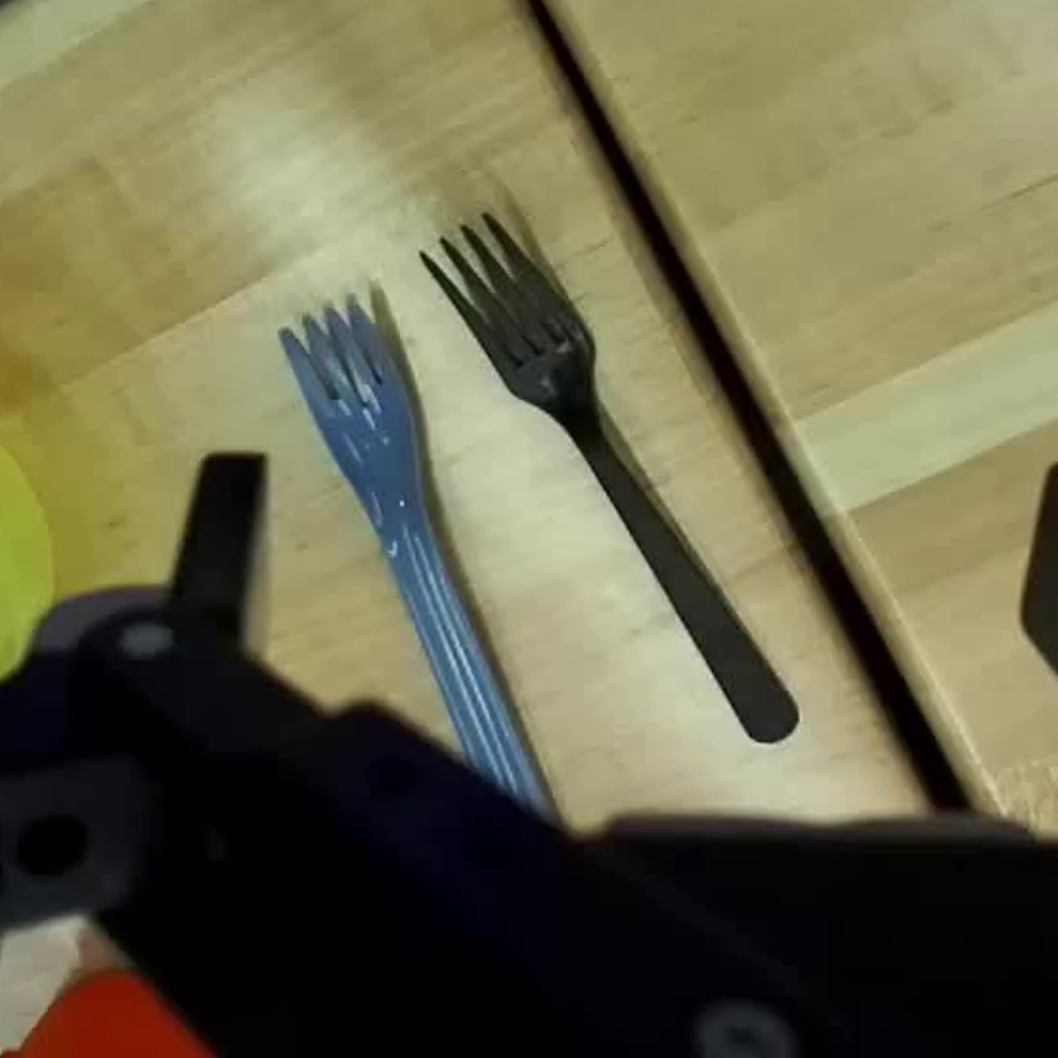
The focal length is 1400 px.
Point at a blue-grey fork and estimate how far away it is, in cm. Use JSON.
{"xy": [345, 366], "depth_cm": 36.9}
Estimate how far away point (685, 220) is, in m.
0.350
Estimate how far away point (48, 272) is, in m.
0.388
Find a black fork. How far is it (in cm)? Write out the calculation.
Location: (523, 318)
Edges: (461, 229), (795, 721)
Size in pixels = √((795 - 461)² + (721 - 229)²) = 595 px
Real size ≈ 15.5 cm
Distance from the camera = focal length × real size / size in pixels = 1400 × 15.5 / 595 = 36.5 cm
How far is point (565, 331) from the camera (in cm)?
35.6
